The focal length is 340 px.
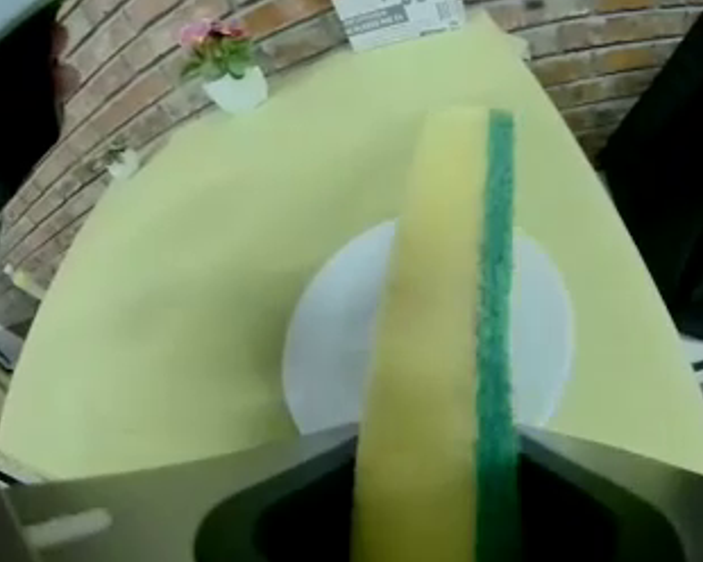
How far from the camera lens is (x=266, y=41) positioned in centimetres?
50.7

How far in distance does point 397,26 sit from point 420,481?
20.64 inches

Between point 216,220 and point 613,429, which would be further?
point 216,220

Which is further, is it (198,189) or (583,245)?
(198,189)

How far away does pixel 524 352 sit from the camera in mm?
137

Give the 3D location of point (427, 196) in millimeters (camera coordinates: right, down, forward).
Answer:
(23, -27, 104)

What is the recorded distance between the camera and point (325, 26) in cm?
47.5

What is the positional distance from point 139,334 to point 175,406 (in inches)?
4.28

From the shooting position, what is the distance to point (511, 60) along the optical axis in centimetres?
28.7

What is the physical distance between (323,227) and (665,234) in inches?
15.06

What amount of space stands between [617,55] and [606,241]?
0.549 m

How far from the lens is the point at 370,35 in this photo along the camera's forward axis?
434 mm

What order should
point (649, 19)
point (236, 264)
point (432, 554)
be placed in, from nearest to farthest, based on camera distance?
point (432, 554)
point (236, 264)
point (649, 19)

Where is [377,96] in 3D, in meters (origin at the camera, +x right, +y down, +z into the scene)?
(0.021, -0.204, 0.354)

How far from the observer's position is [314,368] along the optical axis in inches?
7.12

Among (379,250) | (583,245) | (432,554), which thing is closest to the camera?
(432,554)

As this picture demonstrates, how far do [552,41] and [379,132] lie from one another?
404 millimetres

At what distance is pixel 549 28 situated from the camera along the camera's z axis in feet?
1.333

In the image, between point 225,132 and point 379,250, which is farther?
point 225,132

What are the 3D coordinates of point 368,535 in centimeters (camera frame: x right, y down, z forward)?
(0.1, 6.1, 7.4)

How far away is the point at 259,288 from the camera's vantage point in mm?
262

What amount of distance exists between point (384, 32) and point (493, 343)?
501 millimetres

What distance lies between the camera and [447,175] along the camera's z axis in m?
0.105
